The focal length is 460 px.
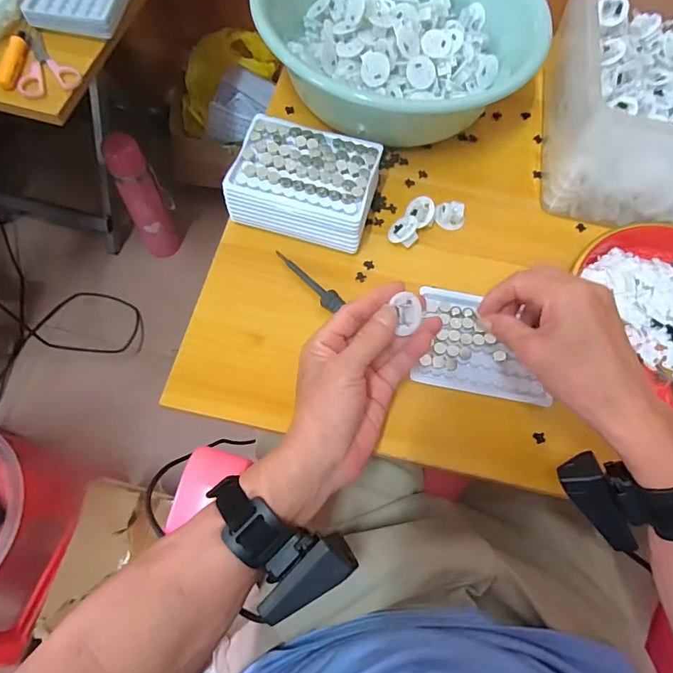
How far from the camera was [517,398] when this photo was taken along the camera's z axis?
40.4cm

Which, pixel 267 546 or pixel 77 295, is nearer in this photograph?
pixel 267 546

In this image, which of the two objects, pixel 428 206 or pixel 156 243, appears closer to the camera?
pixel 428 206

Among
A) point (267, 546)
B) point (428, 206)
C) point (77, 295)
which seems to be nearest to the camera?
point (267, 546)

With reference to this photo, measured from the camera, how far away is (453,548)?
373mm

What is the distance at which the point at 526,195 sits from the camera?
19.57 inches

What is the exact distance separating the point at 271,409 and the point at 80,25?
467 mm

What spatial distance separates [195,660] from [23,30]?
0.631 metres

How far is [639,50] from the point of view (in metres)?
0.493

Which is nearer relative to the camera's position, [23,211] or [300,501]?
[300,501]

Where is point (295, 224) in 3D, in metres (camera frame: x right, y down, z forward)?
(-0.037, -0.103, 0.428)

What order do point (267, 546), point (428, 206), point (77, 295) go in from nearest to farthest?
1. point (267, 546)
2. point (428, 206)
3. point (77, 295)

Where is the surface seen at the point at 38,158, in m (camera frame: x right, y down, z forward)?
(-0.566, -0.338, 0.889)

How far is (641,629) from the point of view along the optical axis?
1.290ft

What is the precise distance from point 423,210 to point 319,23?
0.806ft

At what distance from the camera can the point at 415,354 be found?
35.2cm

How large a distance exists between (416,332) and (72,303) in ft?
2.486

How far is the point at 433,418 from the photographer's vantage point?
41.3cm

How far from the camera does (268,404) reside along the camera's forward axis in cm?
40.1

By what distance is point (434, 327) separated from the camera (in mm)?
349

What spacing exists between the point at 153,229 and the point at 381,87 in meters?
0.544

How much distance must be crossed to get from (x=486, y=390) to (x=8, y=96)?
56.3 centimetres

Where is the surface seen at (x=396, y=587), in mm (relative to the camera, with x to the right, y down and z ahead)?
(48, 197, 357)
